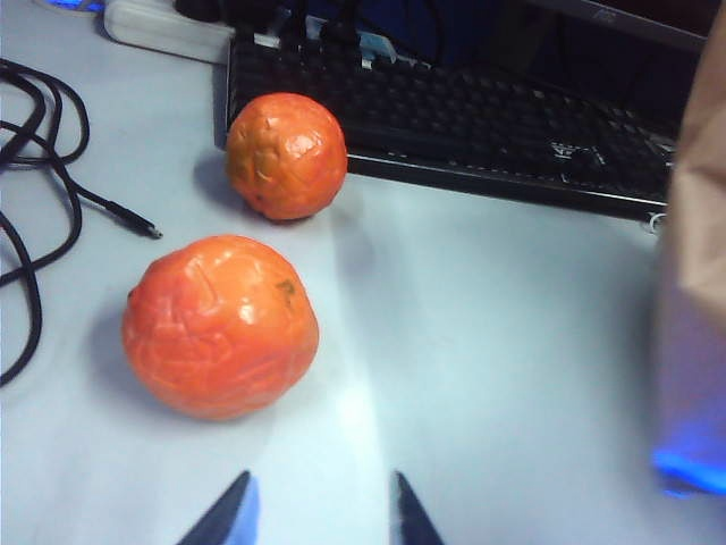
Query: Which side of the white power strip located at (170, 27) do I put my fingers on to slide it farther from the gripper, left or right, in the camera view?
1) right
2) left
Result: 1
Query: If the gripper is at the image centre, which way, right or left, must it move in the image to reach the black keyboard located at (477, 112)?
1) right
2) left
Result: 1
